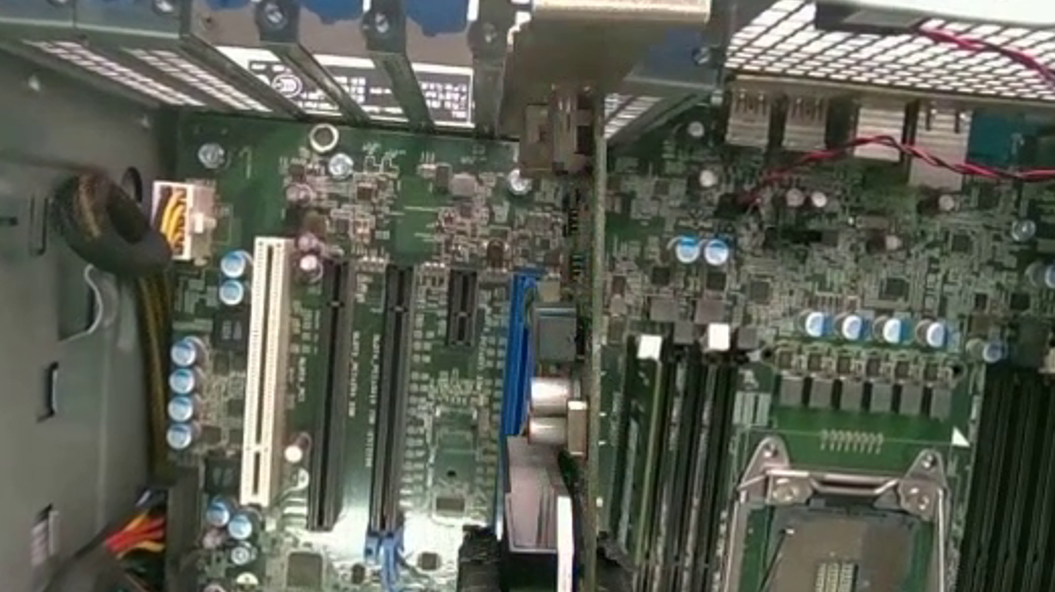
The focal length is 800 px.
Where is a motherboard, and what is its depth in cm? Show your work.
Location: (808, 343)
Opposite edges: (175, 372), (998, 400)
Size in pixels = sqrt((998 - 175)^2 + (400 - 372)^2) = 823 px
Actual size: about 27.3 cm
Depth = focal length * actual size / size in pixels = 800 * 27.3 / 823 = 26.5 cm
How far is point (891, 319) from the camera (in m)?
0.261
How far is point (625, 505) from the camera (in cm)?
26.9
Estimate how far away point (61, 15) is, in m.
0.148
